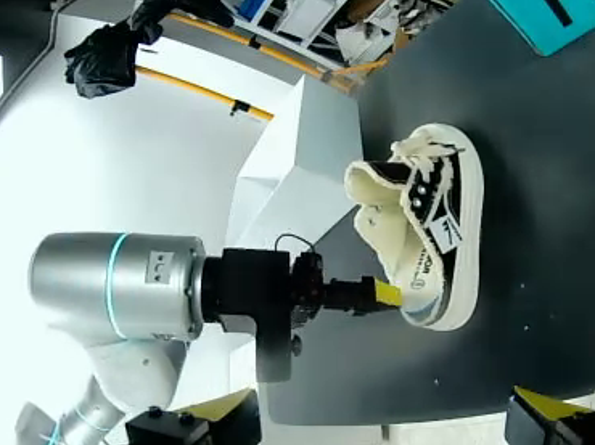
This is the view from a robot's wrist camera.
[request] Now find how far point (512, 309) is from point (568, 142). [millimetres]
[reply] 184
[request] Which has the larger distance to the camera, point (267, 39) or point (512, 309)?
[reply] point (267, 39)
[request] Point (201, 357) closer than 600 mm to the lens? Write 1 for yes and 0 for no.
[reply] 0
[request] delta depth point (219, 174) vs point (568, 142), in millimetres?
[reply] 1632
[request] Please verify whether the lens is less than 560 mm from point (341, 439). Write 1 for yes and 0 for no.
[reply] 0
[request] I want to know how far point (508, 211) is from the camera. [millimetres]
[reply] 303
